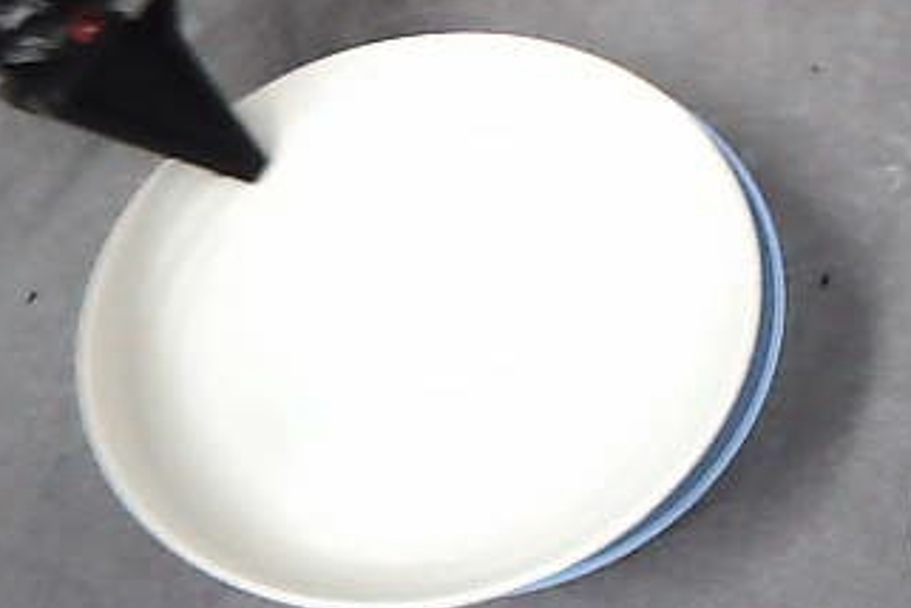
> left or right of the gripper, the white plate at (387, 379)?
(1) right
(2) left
2
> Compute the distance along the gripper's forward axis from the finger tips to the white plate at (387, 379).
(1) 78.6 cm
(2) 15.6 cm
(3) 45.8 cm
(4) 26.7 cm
4
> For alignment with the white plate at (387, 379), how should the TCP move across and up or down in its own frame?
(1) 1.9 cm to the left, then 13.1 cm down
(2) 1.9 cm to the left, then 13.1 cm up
1
